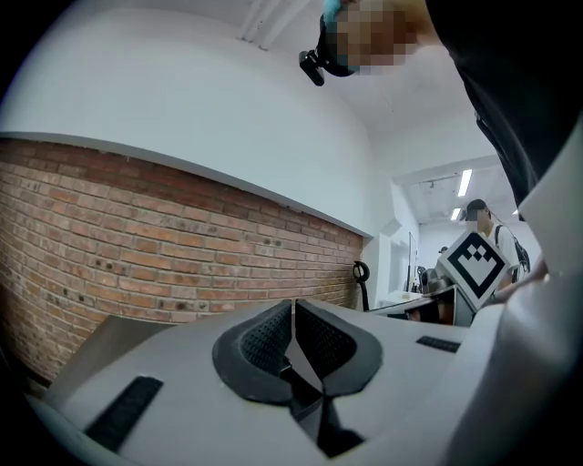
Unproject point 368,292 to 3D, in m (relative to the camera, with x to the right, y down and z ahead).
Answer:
(0.704, 0.580, 1.146)

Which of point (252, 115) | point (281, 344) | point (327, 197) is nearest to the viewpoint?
point (281, 344)

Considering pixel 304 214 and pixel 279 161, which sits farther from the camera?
pixel 304 214

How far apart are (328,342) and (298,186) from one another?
700 mm

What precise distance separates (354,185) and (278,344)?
1199mm

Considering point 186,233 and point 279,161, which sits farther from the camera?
point 279,161

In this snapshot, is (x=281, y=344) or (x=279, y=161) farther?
(x=279, y=161)

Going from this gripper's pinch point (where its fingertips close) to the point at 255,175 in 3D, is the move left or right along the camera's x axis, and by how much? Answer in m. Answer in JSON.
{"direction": "left", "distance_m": 0.175}

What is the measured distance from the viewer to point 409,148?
1.167m

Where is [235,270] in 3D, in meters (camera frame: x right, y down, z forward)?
(-0.276, 0.186, 0.608)

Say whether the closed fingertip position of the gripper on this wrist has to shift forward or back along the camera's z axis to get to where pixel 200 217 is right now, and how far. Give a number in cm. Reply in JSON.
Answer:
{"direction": "forward", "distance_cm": 42.1}

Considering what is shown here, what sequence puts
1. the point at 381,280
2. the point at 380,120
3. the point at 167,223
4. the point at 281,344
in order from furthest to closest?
the point at 380,120 → the point at 381,280 → the point at 167,223 → the point at 281,344

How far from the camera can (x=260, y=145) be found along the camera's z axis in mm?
581

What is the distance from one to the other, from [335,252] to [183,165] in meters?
1.082

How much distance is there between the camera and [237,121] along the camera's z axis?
0.511 meters

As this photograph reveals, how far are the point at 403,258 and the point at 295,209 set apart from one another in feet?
6.441

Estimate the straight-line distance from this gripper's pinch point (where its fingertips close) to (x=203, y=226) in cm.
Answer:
59.2

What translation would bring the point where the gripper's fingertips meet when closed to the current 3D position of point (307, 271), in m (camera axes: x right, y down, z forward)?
(0.079, 0.208, 0.760)

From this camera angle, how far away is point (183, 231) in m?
0.485

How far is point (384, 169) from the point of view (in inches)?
53.33

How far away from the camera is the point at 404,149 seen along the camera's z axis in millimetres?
1211

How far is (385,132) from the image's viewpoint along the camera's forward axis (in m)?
1.431

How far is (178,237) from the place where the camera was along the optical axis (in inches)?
18.48

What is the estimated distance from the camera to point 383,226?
1.190 meters

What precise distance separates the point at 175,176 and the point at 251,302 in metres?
0.696

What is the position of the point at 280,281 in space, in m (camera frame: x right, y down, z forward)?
(-0.078, 0.283, 0.745)

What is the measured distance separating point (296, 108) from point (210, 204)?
0.834 metres
